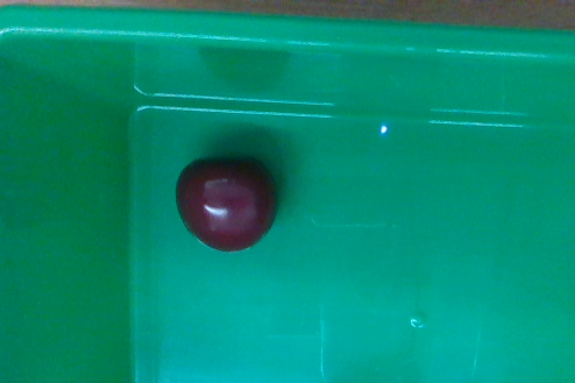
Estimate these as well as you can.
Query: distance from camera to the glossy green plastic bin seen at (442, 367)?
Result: 16.9in
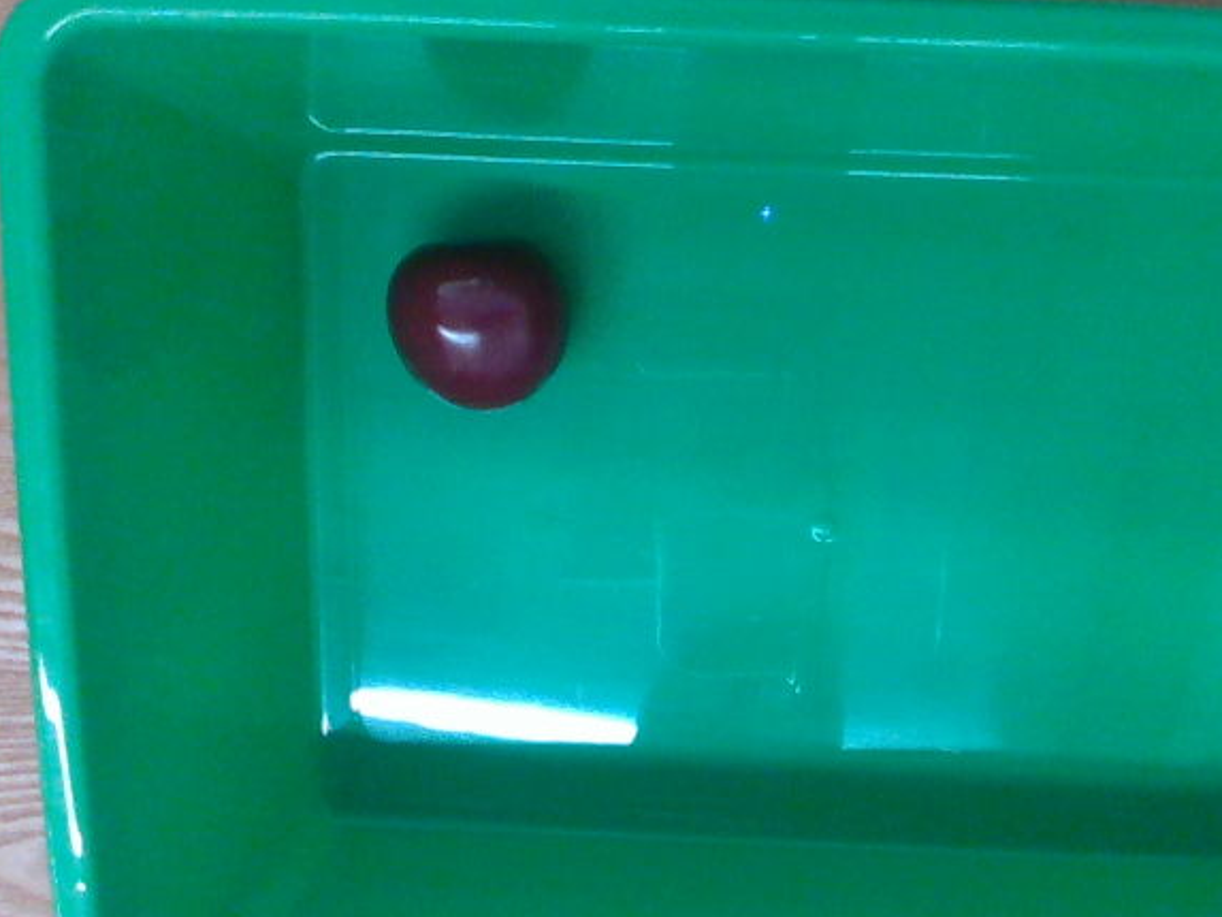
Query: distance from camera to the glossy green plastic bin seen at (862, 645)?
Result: 17.4in
